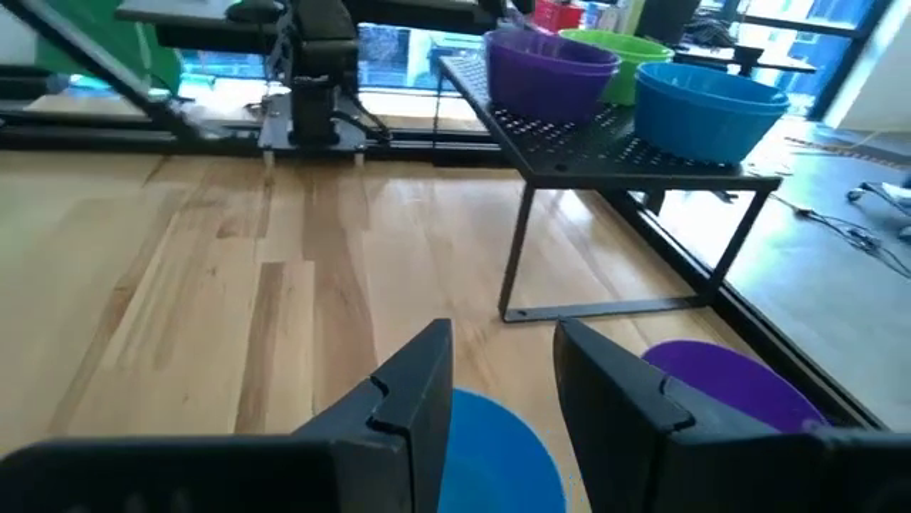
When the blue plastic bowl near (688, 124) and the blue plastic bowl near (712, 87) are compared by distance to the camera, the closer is the blue plastic bowl near (688, 124).
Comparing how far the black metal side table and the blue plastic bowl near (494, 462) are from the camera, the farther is the black metal side table.
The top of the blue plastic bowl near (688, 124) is 18 cm above the floor.
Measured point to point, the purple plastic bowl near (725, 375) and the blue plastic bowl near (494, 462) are 18 cm apart.
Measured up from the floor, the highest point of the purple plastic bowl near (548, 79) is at 19 cm.
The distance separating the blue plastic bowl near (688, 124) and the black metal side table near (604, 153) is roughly 7 cm.
